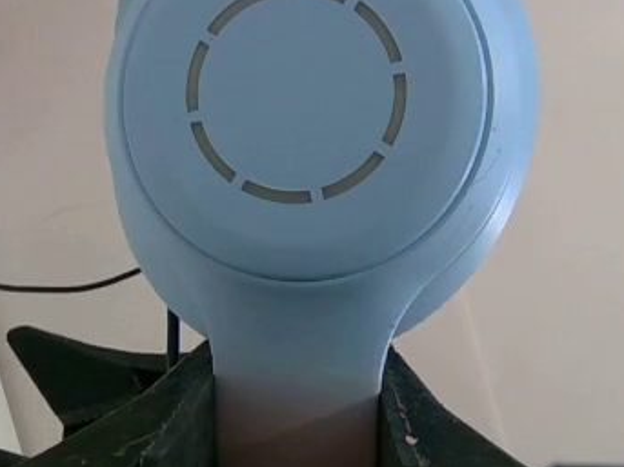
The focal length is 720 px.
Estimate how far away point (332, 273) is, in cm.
11.2
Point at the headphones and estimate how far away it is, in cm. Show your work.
Pixel: (322, 80)
Edge pixels: (114, 176), (494, 239)
Size in the image = √((494 − 114)² + (239 − 176)²) = 385 px
Physical size ≈ 6.2 cm
Depth = focal length × physical size ÷ size in the image = 720 × 6.2 ÷ 385 = 11.6 cm
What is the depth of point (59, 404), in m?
0.415
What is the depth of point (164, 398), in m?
0.110
